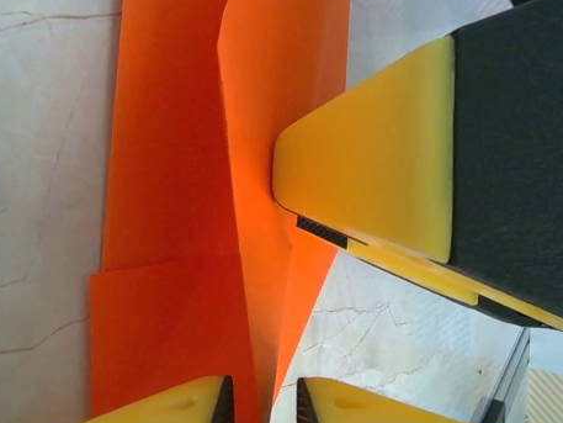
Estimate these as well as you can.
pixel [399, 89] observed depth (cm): 7.8
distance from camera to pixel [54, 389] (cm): 8.4
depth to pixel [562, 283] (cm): 6.9
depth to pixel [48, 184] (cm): 8.1
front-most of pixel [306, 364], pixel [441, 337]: pixel [306, 364]
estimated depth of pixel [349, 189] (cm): 8.4
